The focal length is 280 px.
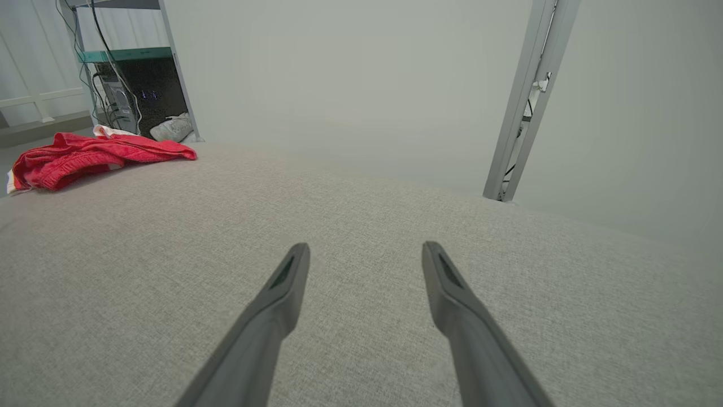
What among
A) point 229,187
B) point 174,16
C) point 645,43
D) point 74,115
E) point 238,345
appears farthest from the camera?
point 74,115

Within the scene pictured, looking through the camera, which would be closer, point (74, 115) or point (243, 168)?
point (243, 168)

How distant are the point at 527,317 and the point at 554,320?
19 mm

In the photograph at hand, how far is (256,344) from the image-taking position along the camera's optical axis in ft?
0.224

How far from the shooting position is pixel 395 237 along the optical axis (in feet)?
0.881

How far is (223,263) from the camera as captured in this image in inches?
9.20

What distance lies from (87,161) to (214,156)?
0.546 ft

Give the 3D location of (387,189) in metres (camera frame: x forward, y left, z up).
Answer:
(0.375, -0.036, 0.049)

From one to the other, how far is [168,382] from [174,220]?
18.3 cm

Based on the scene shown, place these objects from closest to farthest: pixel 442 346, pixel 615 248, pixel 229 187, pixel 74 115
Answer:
pixel 442 346 → pixel 615 248 → pixel 229 187 → pixel 74 115

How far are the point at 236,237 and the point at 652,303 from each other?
35.4 centimetres

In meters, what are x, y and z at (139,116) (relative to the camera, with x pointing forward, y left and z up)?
(1.564, 1.264, 0.627)

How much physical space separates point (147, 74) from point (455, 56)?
173.4 centimetres

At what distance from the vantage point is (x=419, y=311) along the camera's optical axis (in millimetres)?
195

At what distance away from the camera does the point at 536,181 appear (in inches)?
23.67

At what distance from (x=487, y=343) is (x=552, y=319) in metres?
0.167

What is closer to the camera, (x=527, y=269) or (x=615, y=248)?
(x=527, y=269)

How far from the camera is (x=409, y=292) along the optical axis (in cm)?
20.9

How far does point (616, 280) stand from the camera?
0.230 meters

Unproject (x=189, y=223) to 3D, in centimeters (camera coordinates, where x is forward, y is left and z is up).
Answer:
(28.3, 17.4, 0.2)

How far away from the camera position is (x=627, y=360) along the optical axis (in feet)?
0.548

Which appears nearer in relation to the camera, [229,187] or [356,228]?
[356,228]

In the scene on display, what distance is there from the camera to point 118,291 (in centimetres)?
21.0
